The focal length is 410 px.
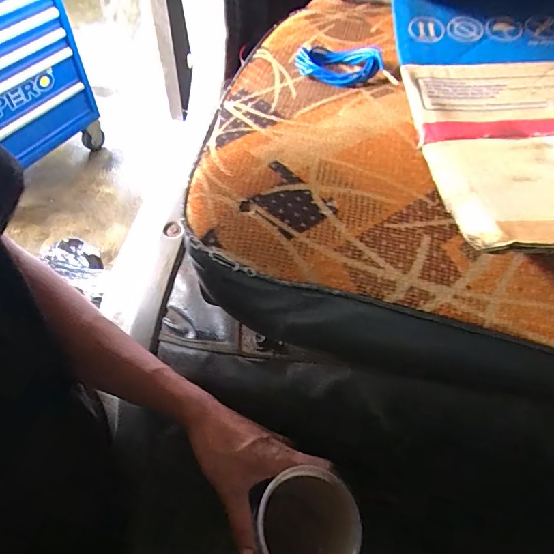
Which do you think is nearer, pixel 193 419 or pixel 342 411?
pixel 193 419

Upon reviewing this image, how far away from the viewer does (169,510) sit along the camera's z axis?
1.737ft

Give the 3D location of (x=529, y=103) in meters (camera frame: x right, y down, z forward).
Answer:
(0.221, -0.152, 0.356)

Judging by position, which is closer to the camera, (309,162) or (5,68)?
(309,162)

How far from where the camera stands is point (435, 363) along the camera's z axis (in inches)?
11.35

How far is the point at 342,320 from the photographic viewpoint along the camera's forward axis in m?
0.278

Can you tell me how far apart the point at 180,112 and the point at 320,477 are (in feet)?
3.387

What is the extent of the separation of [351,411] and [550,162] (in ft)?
0.984

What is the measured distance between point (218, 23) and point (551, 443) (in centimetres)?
75.8

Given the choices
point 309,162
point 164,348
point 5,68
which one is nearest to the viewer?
point 309,162

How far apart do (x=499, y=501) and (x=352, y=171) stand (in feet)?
1.403

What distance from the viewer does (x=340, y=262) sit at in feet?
0.916

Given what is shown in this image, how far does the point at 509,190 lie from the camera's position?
0.862ft

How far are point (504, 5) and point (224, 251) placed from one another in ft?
1.345

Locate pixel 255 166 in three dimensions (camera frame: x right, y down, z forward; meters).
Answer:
(-0.017, -0.086, 0.318)

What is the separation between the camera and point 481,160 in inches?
11.44

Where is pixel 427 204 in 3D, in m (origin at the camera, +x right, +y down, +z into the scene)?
(0.110, -0.053, 0.297)

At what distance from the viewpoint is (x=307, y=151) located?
1.073 ft

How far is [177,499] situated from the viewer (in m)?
0.523

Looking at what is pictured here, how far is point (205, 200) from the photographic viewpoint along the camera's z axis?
1.012 ft

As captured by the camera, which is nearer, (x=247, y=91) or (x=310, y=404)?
(x=247, y=91)

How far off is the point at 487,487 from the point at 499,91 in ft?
1.417

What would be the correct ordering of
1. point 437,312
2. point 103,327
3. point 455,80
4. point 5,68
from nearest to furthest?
point 437,312
point 455,80
point 103,327
point 5,68
